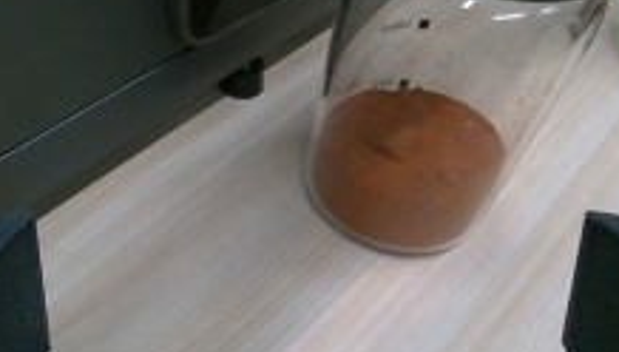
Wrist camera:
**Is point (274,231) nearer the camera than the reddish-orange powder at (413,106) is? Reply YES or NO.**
NO.

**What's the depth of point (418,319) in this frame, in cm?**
About 18.5 centimeters.

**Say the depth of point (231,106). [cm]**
About 24.2 centimeters.

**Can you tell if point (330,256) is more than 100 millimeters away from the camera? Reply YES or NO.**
YES.

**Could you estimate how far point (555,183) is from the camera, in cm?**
About 23.4 centimeters.

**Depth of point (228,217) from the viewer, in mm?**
About 202 millimeters.

